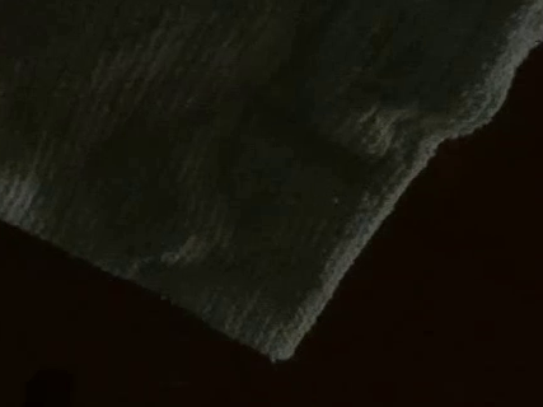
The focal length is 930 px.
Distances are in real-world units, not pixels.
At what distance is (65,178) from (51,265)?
6.4 cm

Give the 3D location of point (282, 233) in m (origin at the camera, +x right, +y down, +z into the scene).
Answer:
(0.004, 0.011, 0.340)

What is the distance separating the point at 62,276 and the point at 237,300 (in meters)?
0.085

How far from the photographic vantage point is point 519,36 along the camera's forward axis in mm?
326

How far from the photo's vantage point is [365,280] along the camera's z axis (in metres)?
0.394

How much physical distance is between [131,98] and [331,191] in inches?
3.09

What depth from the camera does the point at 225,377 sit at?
402 mm

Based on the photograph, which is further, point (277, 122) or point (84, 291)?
point (84, 291)

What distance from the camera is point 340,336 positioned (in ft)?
1.315

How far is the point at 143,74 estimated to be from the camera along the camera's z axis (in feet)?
1.052

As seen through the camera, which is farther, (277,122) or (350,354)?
(350,354)

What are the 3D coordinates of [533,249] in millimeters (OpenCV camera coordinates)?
(105, 20, 396)

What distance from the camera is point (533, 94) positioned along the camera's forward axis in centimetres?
37.6

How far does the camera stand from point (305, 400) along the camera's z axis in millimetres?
409

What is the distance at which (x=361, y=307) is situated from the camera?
1.304 ft

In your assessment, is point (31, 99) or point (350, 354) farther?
point (350, 354)

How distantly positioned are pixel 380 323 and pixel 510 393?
0.068 m

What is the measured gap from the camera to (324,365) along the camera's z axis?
1.327ft

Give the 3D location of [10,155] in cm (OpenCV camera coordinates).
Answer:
(-9.3, -1.7, 32.5)

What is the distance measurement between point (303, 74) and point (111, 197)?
0.260 ft

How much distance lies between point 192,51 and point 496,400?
0.210 meters
